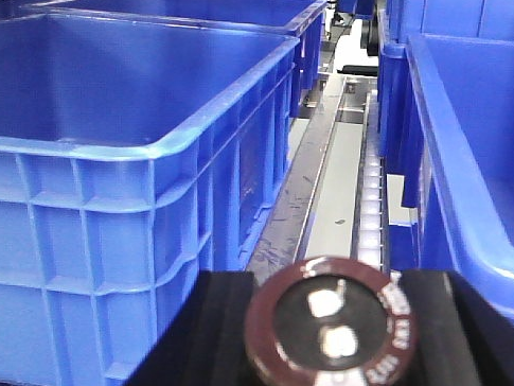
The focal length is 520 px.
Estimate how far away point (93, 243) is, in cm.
25.4
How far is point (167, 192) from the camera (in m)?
0.26
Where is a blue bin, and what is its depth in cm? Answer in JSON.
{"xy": [139, 135], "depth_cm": 67.5}
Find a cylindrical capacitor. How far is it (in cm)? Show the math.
Position in the image: (330, 334)
Edges: (246, 347), (413, 347)
Size in the image = 413 − 246 = 167 px
Physical size ≈ 2.6 cm
Distance from the camera = focal length × physical size ÷ size in the image = 520 × 2.6 ÷ 167 = 8.1 cm
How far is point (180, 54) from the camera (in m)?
0.62
